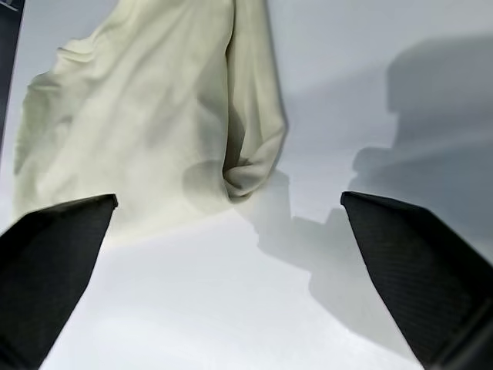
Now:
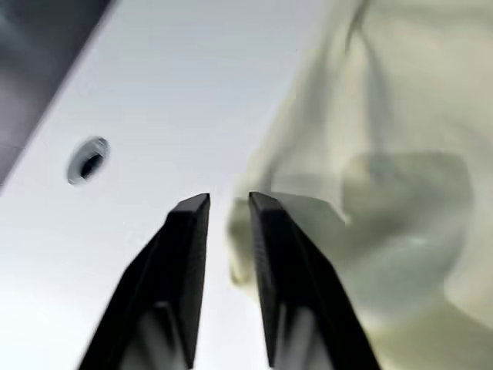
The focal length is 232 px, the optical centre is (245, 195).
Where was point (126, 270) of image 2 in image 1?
on the gripper
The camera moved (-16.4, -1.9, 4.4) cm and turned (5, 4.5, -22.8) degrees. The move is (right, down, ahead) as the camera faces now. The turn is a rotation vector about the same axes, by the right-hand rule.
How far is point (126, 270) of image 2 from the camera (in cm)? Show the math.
Same point in image 1: it moves with the camera, so can't triangulate
Depth ≈ 6.7 cm
